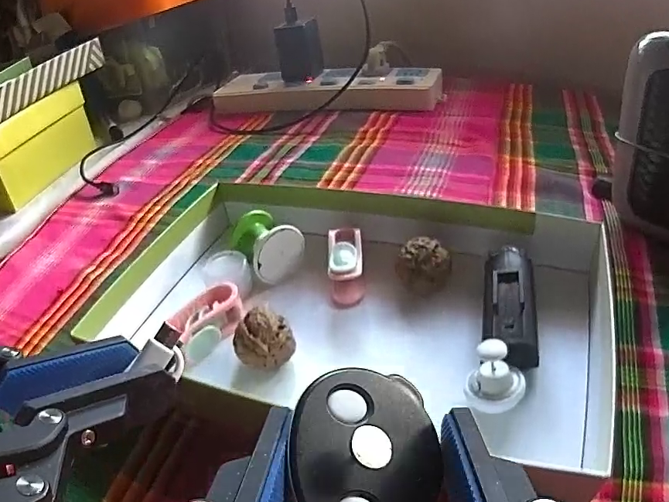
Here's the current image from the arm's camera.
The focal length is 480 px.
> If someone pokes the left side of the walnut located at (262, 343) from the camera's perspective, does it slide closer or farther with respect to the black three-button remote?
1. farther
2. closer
2. closer
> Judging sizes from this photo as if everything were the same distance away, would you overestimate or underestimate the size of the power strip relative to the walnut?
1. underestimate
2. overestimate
1. underestimate
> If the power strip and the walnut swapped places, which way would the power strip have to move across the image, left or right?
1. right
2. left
2. left
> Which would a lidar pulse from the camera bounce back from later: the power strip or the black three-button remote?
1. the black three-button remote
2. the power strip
2. the power strip
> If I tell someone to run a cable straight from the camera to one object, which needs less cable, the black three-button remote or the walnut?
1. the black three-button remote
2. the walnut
1. the black three-button remote
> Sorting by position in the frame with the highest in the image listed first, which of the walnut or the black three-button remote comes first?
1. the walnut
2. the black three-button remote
1. the walnut
